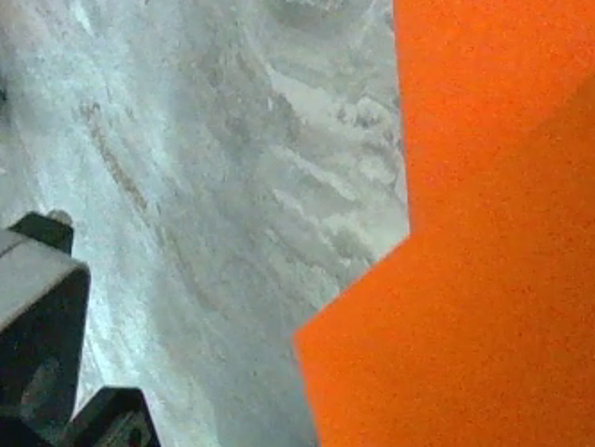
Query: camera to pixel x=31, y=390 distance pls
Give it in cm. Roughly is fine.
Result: About 12cm.
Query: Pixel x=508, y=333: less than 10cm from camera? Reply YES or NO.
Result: YES.
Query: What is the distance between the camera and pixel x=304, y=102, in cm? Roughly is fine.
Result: About 14cm.
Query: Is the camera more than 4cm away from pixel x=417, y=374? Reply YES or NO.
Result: YES.
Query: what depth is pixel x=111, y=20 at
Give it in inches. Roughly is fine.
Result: About 9in.
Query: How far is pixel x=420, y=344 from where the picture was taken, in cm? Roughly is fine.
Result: About 8cm.
